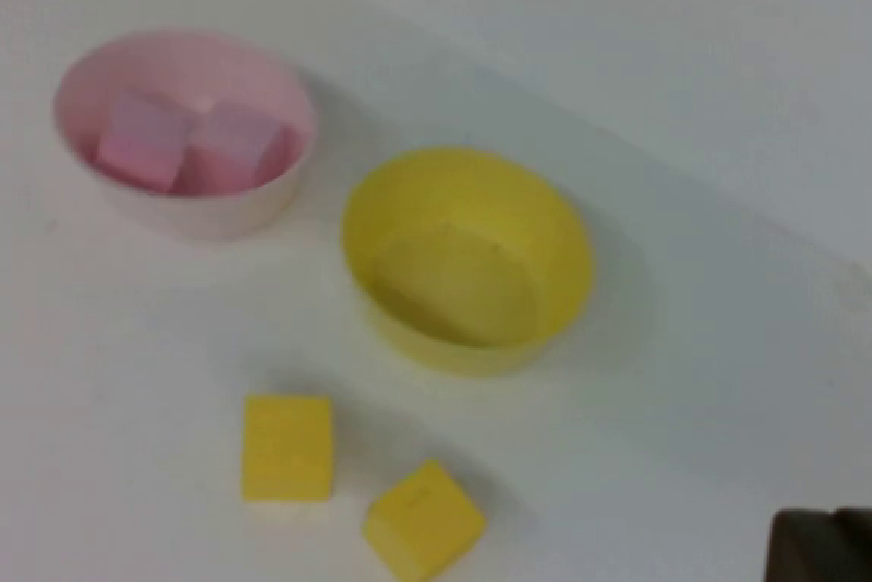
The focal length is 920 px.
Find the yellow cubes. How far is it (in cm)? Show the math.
Pixel: (287, 447)
Edge pixels: (286, 500), (289, 395)
Size in the image = √((289 - 286)² + (500 - 395)²) = 105 px
Actual size ≈ 4.6 cm
Distance from the camera = focal length × actual size / size in the image = 920 × 4.6 / 105 = 40.3 cm
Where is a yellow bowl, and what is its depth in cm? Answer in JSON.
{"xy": [467, 259], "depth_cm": 51.3}
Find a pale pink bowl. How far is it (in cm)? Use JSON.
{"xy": [183, 132], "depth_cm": 49.8}
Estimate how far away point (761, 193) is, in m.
0.56
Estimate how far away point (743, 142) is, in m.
0.54
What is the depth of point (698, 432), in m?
0.48
